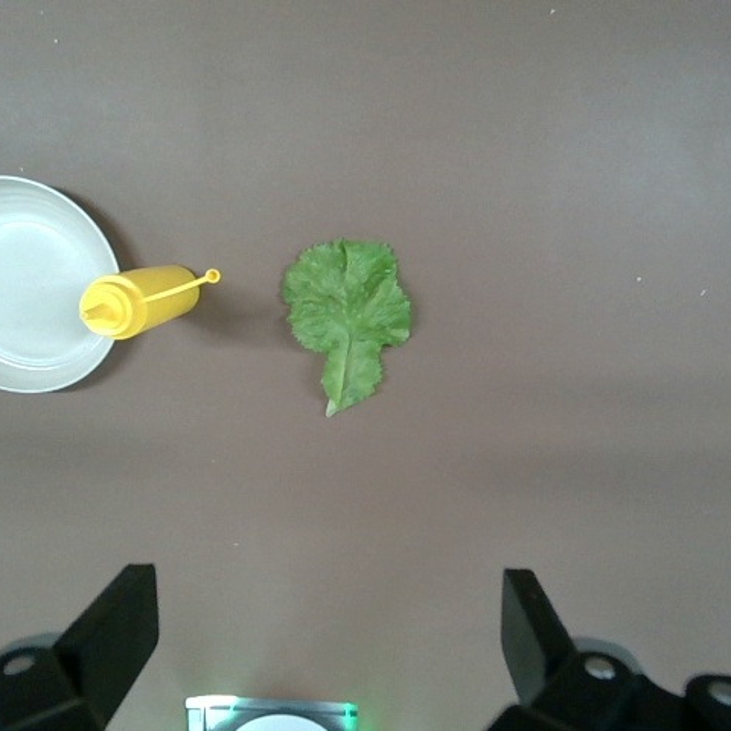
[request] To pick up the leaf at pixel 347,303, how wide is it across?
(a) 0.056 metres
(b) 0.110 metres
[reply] b
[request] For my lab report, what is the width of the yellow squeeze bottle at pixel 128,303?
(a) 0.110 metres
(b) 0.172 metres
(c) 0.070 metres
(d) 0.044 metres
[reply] d
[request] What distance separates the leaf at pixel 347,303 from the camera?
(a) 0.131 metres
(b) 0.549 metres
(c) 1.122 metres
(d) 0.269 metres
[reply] b
